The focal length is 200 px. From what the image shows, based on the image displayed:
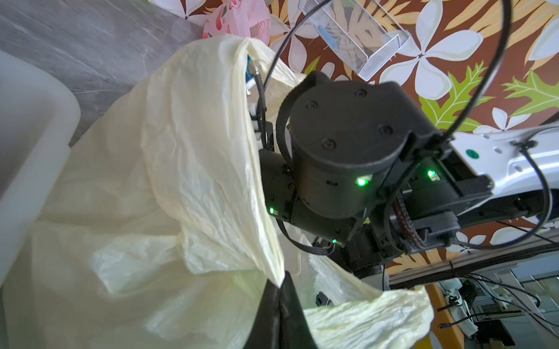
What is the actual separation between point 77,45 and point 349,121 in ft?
1.447

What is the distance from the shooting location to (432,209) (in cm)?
14.0

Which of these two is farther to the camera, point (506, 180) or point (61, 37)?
point (61, 37)

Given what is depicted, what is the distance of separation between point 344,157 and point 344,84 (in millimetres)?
45

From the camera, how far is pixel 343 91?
0.105 metres

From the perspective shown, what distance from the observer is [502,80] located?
1.507 feet

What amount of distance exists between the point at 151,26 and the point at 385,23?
2.026 ft

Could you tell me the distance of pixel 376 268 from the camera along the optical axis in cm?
37.9

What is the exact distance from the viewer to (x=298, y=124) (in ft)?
0.314

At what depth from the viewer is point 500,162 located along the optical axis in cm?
15.8

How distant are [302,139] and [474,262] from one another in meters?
0.735

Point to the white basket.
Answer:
(29, 135)

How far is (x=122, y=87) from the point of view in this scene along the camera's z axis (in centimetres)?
32.5

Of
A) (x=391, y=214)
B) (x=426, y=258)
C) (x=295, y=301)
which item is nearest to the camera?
(x=295, y=301)

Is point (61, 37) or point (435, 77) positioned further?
point (435, 77)

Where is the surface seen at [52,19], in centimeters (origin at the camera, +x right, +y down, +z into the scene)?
(-34.9, -22.2, 29.5)

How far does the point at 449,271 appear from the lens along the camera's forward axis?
1.872 ft

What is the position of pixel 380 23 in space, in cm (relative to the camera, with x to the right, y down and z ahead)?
(29.1, -41.0, 56.5)
